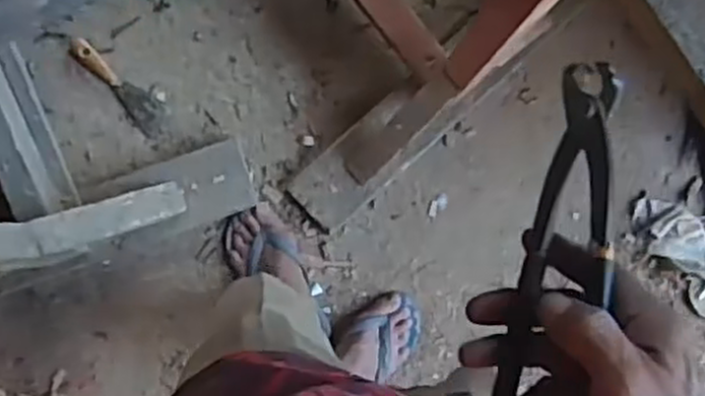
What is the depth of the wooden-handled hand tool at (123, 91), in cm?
124.8
